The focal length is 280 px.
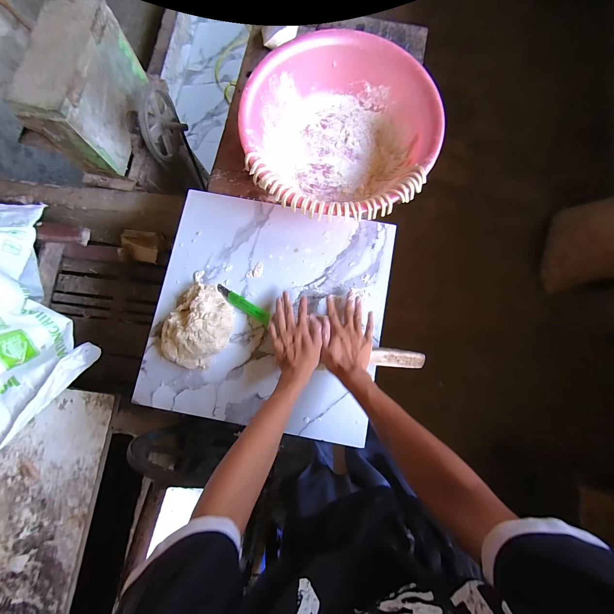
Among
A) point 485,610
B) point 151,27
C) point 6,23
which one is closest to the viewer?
point 485,610

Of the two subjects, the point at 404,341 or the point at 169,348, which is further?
the point at 404,341

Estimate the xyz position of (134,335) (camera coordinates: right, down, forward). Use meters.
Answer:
(-0.607, 0.100, 0.969)

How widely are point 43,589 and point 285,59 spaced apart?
1386 mm

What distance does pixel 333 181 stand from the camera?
2.187 feet

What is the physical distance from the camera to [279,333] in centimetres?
54.1

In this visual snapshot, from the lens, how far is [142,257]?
3.334 feet

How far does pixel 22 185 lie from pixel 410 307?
1.747 meters

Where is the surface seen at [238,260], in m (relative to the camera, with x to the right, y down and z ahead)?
(-0.157, -0.106, 0.629)

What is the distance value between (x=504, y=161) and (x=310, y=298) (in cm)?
180.4

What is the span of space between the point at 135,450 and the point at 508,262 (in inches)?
78.86

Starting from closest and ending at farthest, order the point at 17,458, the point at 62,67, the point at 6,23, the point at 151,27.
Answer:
the point at 62,67 → the point at 17,458 → the point at 6,23 → the point at 151,27

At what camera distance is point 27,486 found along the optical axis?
2.408 feet

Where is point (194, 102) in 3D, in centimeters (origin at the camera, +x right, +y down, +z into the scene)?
(-70.0, -127.8, 172.0)

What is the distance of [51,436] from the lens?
760 mm

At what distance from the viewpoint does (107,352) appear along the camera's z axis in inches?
35.66

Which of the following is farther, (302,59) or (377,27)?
(377,27)

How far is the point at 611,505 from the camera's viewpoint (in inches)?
35.79

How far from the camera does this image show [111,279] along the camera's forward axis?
104.3cm

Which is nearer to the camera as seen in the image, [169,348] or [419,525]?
[419,525]

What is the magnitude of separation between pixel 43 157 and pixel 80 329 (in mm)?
998

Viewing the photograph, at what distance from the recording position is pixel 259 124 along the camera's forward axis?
2.015 ft

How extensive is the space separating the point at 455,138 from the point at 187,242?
6.669ft
